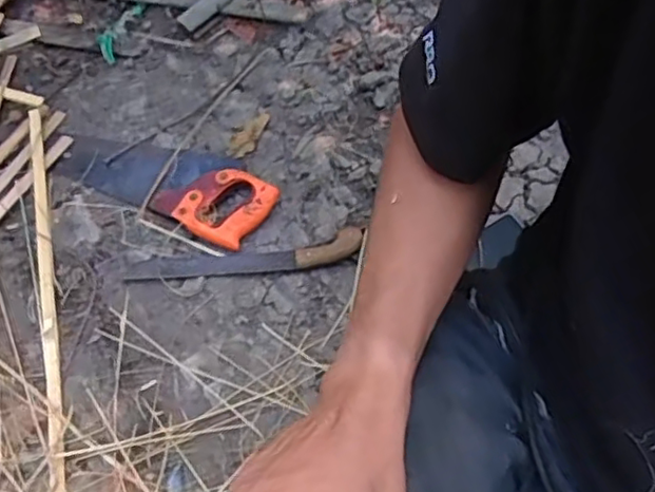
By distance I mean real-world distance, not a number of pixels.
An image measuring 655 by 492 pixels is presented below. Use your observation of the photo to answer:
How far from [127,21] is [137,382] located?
1.963ft

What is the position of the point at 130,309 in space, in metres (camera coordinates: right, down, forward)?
(-0.256, 0.083, 0.872)

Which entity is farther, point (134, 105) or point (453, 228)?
point (134, 105)

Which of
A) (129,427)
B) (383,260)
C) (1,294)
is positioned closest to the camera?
(383,260)

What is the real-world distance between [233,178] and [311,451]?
0.63 meters

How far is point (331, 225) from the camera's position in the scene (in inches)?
36.21

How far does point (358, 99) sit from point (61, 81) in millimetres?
470

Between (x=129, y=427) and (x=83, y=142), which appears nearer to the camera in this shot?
(x=129, y=427)

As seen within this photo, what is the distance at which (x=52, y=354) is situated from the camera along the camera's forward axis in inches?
33.90

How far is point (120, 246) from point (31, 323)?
15.3 centimetres

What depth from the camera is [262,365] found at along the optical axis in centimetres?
85.0

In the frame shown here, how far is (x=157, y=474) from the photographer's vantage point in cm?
79.2

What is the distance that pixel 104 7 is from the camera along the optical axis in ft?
3.66

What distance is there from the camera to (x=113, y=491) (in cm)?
78.1

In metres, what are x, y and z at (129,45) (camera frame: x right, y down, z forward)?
(-0.315, -0.318, 1.069)

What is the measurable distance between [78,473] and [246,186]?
423 mm

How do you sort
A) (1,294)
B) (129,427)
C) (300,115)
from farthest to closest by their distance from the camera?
1. (300,115)
2. (1,294)
3. (129,427)

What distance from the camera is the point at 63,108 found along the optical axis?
1033 millimetres

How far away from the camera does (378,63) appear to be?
3.468 ft

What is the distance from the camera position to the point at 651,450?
0.36 meters

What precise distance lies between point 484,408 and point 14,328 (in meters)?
0.69

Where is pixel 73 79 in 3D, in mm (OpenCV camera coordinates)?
(-401, -262, 1059)

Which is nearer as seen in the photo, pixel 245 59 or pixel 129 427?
pixel 129 427
